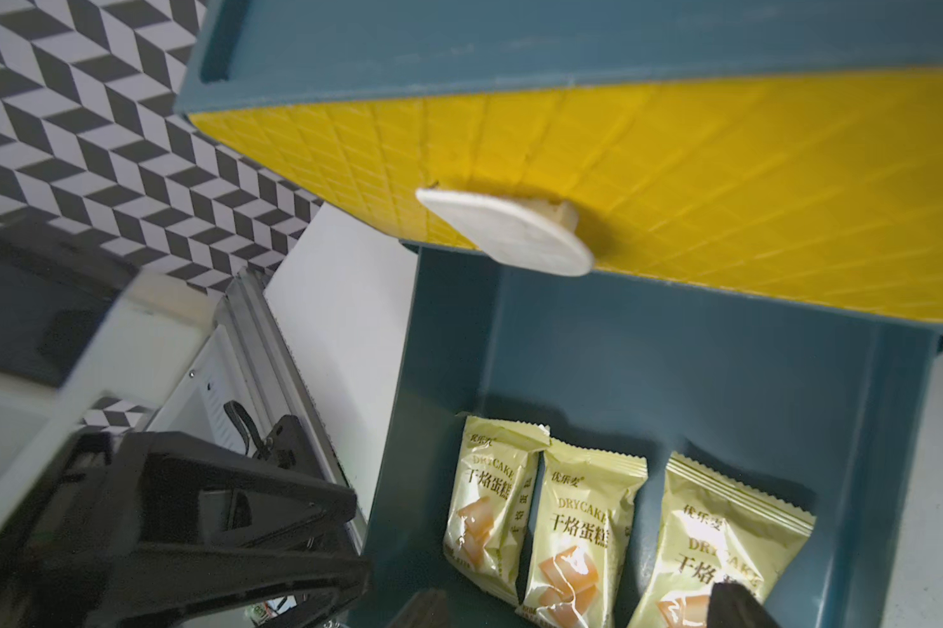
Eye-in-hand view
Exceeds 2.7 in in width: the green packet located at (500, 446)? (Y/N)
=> N
